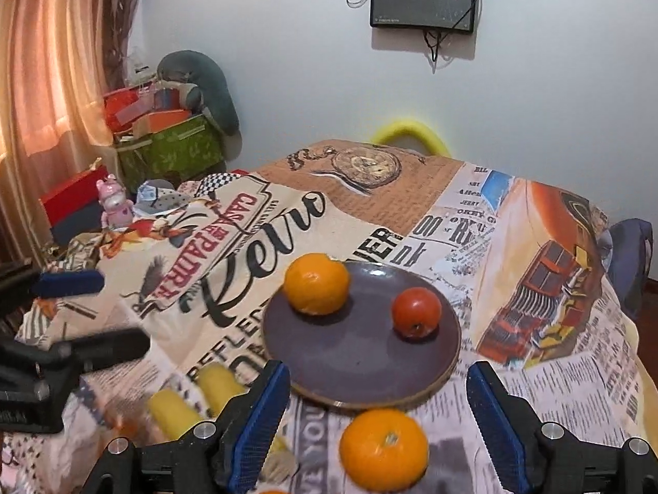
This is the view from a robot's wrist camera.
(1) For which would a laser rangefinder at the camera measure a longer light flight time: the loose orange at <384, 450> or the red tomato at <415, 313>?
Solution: The red tomato.
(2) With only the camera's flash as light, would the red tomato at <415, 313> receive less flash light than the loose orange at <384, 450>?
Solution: Yes.
